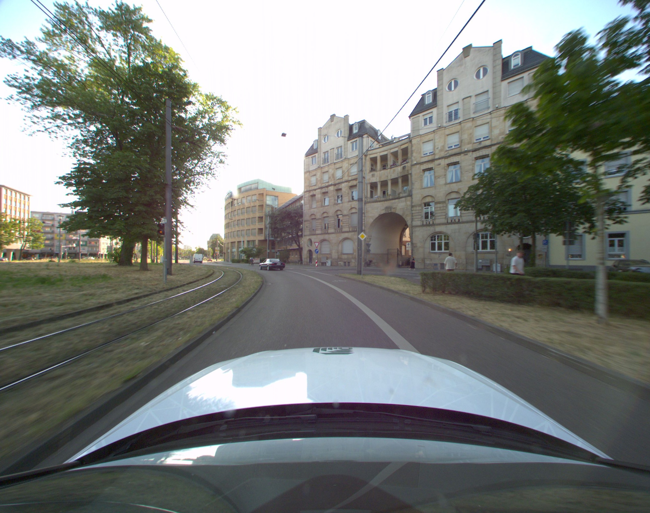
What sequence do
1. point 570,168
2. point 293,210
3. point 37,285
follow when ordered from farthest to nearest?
point 293,210 → point 37,285 → point 570,168

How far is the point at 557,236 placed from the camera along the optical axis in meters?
22.9

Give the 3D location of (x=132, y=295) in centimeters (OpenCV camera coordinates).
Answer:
(-698, 140, 861)

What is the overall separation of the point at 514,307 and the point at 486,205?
8.18m

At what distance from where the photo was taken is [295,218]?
149 ft

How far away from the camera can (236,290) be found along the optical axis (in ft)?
35.2

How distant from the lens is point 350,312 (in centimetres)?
652

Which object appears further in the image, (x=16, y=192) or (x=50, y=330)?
(x=16, y=192)

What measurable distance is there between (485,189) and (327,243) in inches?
1202

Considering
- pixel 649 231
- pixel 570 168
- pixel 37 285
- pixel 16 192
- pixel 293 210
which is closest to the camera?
pixel 570 168

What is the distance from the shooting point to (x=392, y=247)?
43.2 m

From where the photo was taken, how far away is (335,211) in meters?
40.4

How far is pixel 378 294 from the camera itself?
370 inches

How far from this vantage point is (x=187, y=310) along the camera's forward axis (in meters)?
6.77

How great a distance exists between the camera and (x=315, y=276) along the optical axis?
1924 cm

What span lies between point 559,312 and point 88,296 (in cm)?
1352

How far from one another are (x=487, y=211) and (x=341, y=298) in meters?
10.1

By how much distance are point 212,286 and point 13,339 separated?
26.7 feet

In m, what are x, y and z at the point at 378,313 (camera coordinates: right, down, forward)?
(1.28, 1.52, 6.42)

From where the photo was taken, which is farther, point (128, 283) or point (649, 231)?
point (649, 231)

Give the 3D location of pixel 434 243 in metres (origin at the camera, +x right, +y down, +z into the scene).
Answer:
(15.57, -1.77, 36.08)

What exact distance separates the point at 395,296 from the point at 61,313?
944cm

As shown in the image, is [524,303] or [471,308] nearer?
[471,308]
